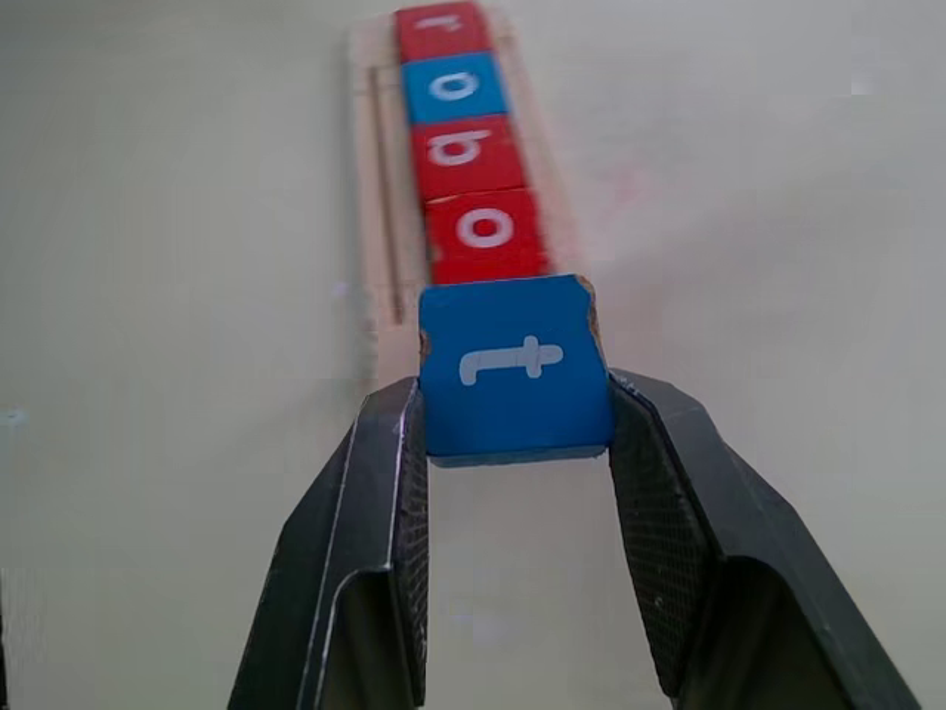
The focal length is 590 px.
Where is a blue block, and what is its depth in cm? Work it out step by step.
Position in the image: (516, 372)
Edges: (420, 379), (604, 363)
Span in pixels = sqrt((604 - 420)^2 + (379 - 363)^2) = 185 px
Physical span: about 3.1 cm
Distance from the camera = focal length * physical span / span in pixels = 590 * 3.1 / 185 = 9.9 cm
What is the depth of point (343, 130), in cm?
21.3
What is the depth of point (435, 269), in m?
0.163
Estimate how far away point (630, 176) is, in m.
0.191
